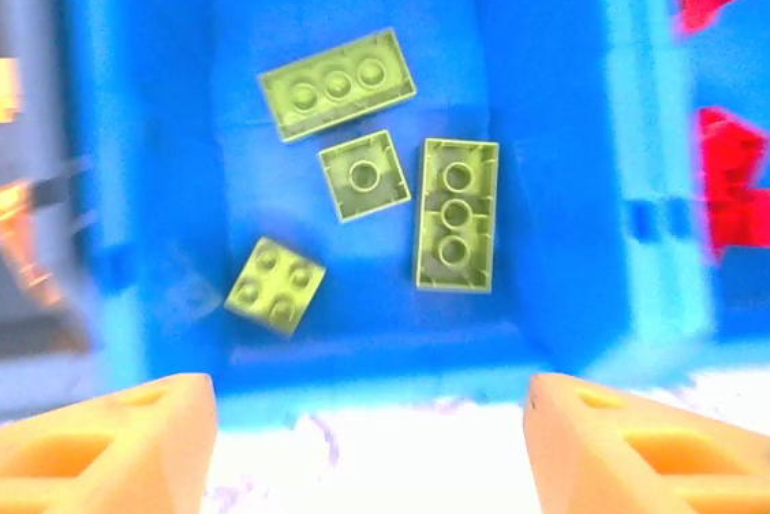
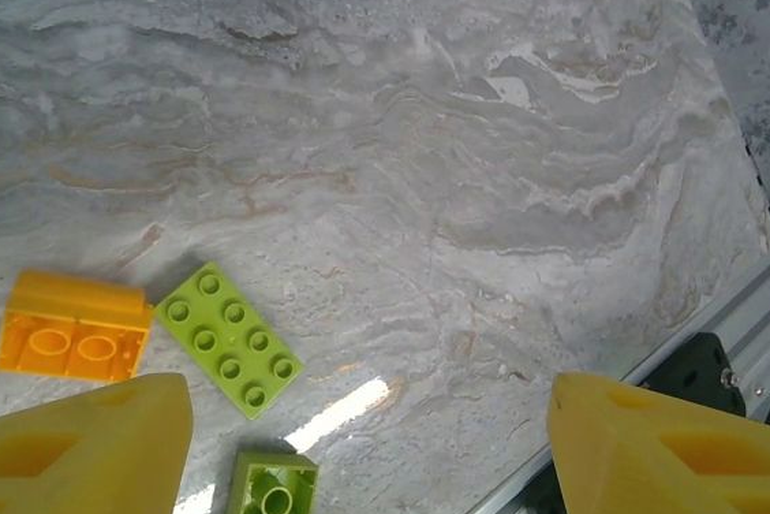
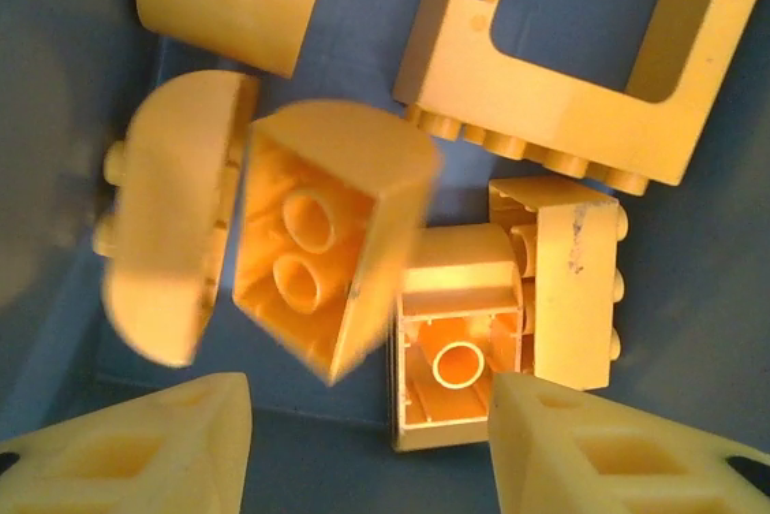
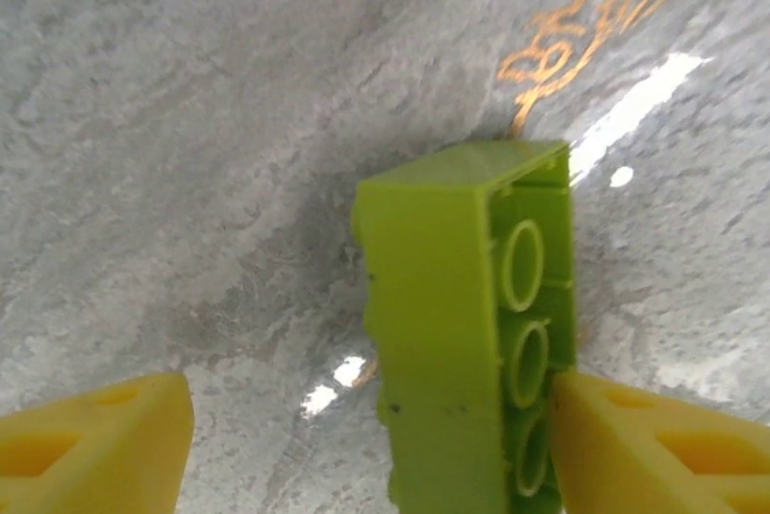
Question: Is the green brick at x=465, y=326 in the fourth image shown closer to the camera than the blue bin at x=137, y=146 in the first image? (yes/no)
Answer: yes

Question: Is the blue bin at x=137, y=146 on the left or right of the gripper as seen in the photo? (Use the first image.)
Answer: left

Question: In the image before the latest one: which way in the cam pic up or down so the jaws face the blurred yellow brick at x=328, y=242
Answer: up

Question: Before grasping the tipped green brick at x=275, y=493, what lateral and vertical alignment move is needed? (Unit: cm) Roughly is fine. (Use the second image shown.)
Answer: left by 4cm; down by 14cm

